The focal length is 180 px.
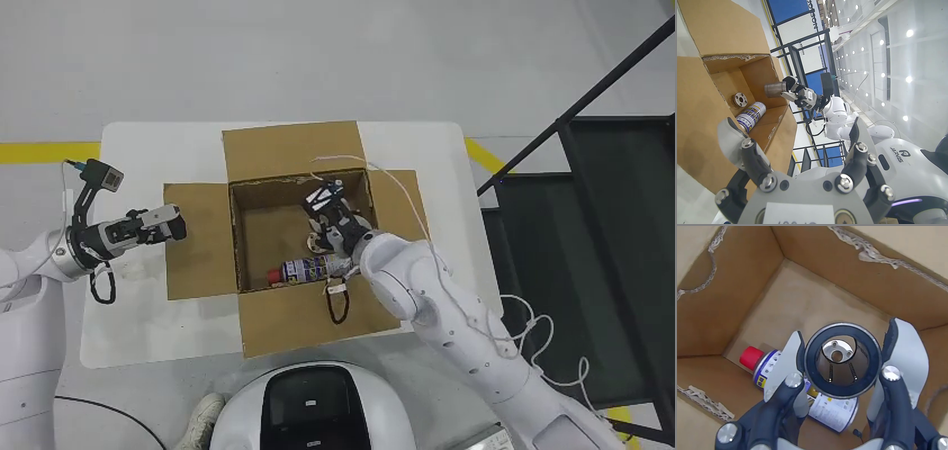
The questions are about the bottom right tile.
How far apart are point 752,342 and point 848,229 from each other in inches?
9.71

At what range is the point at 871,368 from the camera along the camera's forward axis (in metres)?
0.101

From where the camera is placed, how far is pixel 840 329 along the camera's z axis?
109 mm

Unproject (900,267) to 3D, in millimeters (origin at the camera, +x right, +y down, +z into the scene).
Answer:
(95, -76, 184)

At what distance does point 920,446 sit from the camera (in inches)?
2.79

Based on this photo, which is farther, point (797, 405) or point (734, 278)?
point (734, 278)

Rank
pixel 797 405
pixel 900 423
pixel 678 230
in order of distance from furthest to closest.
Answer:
1. pixel 678 230
2. pixel 797 405
3. pixel 900 423

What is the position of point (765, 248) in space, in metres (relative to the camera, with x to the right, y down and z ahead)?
(-0.073, -0.136, 0.283)

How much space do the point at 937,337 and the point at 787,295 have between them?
26.1cm

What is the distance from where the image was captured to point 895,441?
5.9 centimetres

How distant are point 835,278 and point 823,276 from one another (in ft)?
0.113

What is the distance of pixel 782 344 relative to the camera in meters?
0.334

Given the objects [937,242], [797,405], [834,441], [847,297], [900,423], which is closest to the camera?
[900,423]

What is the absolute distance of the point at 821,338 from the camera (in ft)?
0.367

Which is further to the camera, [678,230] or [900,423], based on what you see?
[678,230]

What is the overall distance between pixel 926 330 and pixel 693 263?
33.5cm

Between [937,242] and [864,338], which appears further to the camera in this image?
[937,242]

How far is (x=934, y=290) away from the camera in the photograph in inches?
7.20

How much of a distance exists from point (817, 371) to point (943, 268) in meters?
0.171

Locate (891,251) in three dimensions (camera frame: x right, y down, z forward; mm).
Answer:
(82, -91, 178)

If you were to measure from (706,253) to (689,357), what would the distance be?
0.477 feet

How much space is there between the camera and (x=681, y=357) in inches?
9.98

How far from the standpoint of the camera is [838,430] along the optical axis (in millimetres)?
259
